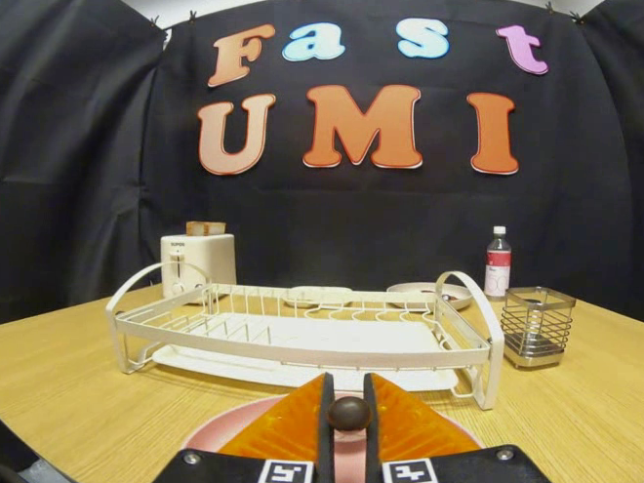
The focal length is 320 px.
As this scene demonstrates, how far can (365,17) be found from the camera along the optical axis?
2.805 ft

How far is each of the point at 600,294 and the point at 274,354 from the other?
3.236 feet

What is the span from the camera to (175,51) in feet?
3.286

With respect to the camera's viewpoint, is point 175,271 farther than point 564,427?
Yes

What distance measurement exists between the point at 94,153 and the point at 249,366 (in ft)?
3.248

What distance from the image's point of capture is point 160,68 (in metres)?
1.011

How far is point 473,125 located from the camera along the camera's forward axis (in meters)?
0.802

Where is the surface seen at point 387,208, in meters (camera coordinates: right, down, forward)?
(0.179, -0.104, 0.855)

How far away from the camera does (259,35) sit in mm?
929

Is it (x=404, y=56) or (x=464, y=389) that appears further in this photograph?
(x=404, y=56)

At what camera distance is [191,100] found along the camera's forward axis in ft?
3.186

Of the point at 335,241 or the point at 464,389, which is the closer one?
the point at 464,389

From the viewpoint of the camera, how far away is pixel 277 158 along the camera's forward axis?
35.90 inches

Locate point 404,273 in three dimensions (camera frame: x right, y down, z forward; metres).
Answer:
(0.224, 0.101, 0.847)

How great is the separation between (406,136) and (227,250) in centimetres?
59.8

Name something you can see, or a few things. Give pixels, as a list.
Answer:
- tabletop [620, 408]

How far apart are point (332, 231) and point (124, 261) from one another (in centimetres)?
70.4

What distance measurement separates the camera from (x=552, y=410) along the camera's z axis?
19.1 cm
